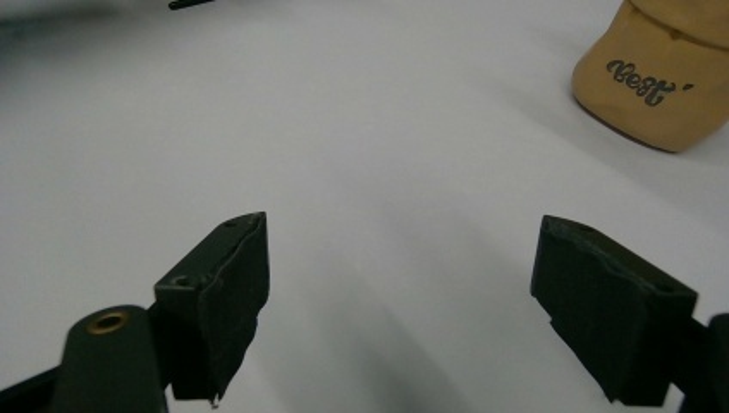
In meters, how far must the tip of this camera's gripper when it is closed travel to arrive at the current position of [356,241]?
0.06

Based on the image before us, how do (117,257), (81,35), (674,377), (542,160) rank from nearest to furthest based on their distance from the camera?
(674,377)
(117,257)
(542,160)
(81,35)

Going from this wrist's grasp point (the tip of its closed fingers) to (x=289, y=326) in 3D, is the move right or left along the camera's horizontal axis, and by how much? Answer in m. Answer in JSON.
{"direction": "left", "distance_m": 0.038}

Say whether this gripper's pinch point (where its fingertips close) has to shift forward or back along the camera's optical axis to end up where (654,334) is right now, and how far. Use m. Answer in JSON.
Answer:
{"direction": "back", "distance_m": 0.046}

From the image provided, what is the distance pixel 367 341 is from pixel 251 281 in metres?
0.07

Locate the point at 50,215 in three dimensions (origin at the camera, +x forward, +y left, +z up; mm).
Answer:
(190, 160, -4)

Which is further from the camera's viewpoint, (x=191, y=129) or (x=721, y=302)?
(x=191, y=129)

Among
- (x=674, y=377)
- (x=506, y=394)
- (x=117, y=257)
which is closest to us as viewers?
(x=674, y=377)

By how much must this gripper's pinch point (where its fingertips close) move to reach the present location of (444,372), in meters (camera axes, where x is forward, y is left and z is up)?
(0.024, -0.021, -0.052)

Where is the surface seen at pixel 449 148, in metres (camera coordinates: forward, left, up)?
(0.203, -0.047, 0.032)

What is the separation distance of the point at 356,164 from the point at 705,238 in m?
0.16

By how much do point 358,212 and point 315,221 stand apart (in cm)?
2.1

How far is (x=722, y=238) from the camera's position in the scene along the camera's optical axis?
163 millimetres

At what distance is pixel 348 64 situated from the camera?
0.25m

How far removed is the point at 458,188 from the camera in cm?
18.6

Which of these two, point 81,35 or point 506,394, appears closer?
point 506,394

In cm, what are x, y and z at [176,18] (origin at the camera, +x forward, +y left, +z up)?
(30.5, 15.4, 15.6)

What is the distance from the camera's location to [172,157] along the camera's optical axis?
0.21m

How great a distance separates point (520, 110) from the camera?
21.8cm

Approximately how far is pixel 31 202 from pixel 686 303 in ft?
0.88

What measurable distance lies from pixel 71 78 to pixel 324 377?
0.902ft

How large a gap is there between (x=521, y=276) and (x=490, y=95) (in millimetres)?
120

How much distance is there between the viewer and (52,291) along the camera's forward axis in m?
0.17

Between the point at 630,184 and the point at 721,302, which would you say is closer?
the point at 721,302

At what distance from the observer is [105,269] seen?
0.557 feet

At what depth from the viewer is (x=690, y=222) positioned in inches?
6.62

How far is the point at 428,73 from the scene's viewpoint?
24.3cm
